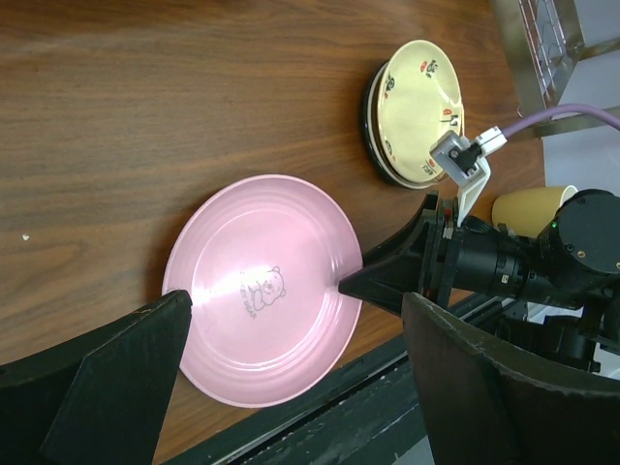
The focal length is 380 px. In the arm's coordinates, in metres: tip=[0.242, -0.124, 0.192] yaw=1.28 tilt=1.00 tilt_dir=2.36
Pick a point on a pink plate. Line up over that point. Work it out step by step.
Pink plate: pixel (262, 257)
Where the gripper would land: (175, 268)
Gap right in the image: about 0.083 m
Gap up in the image: about 0.005 m
Image right, in the arm's axes = (cos(yaw), sin(yaw)) = (cos(1.28), sin(1.28)) = (0.287, 0.958)
Image up, in the arm's axes = (-sin(yaw), cos(yaw)) = (-0.958, 0.287)
Move = gap right * image right + gap up * image up = 0.083 * (0.287, 0.958) + 0.005 * (-0.958, 0.287) = (0.019, 0.081) m
New position = tip + move = (0.242, -0.124) + (0.019, 0.081) = (0.261, -0.043) m
Distance to move = sqrt(0.019^2 + 0.081^2) = 0.083 m
Lined up already (within 0.02 m)? 0.083 >= 0.02, so no
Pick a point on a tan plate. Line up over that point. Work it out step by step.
Tan plate: pixel (418, 96)
Where the gripper would land: (175, 268)
Gap right in the image: about 0.274 m
Gap up in the image: about 0.185 m
Image right, in the arm's axes = (cos(yaw), sin(yaw)) = (cos(1.28), sin(1.28)) = (0.287, 0.958)
Image up, in the arm's axes = (-sin(yaw), cos(yaw)) = (-0.958, 0.287)
Move = gap right * image right + gap up * image up = 0.274 * (0.287, 0.958) + 0.185 * (-0.958, 0.287) = (-0.099, 0.316) m
New position = tip + move = (0.242, -0.124) + (-0.099, 0.316) = (0.143, 0.192) m
Distance to move = sqrt((-0.099)^2 + 0.316^2) = 0.331 m
Lined up already (within 0.02 m)? 0.331 >= 0.02, so no
